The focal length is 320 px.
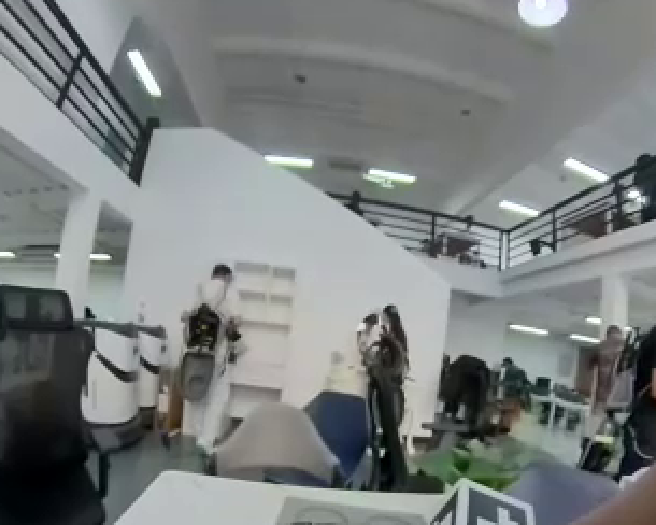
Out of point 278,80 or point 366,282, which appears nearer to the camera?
point 366,282

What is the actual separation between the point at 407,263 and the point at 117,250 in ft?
15.12

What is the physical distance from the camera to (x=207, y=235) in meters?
3.67

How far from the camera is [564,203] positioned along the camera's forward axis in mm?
4801

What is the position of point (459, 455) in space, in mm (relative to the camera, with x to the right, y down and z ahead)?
(252, 338, 506)

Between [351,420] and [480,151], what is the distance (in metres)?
6.74

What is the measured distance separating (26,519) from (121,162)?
420.4 cm

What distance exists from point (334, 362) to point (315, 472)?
94.55 inches

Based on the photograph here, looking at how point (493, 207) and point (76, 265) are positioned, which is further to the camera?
point (493, 207)

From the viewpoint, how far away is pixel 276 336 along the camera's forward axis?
3419 mm

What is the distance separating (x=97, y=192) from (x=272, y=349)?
8.141 ft

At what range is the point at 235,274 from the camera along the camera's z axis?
3.54 metres

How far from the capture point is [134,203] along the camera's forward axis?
12.289 feet

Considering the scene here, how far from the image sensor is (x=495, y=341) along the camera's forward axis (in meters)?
5.89

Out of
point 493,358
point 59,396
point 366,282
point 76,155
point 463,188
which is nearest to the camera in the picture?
point 59,396

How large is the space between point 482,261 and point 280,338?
4.28 meters

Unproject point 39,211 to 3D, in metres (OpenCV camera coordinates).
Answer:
(-3.764, -0.942, 3.585)

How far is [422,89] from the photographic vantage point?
5779 millimetres

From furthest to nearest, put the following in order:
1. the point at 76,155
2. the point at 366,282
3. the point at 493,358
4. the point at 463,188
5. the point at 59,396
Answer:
the point at 463,188, the point at 493,358, the point at 366,282, the point at 76,155, the point at 59,396

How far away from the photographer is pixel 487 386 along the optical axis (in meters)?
2.83

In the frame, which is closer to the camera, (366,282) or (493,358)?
(366,282)

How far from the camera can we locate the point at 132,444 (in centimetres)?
215.4

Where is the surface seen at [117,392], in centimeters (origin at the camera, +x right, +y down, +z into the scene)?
(-169.7, 95.0, 213.8)
